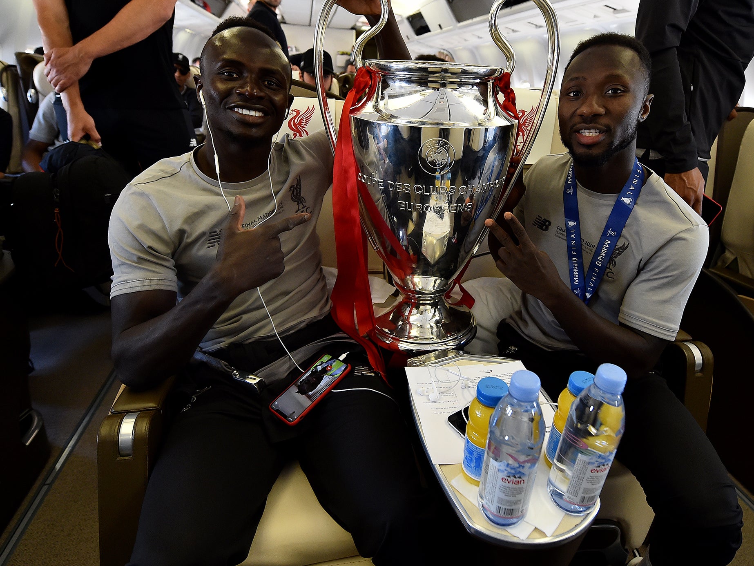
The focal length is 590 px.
What's your best estimate of how long the plastic water bottle at <511, 452> is in inches?
7.9 inches
would the plastic water bottle at <511, 452> be more than 1 inch across
Answer yes or no.
yes
5 inches wide hole, the black backpack pass or not
Answer yes or no.
no
What is the true 3D distance from the earphone cable at <264, 219> to the blue lanyard at <605, 236> in inches?
28.4 inches
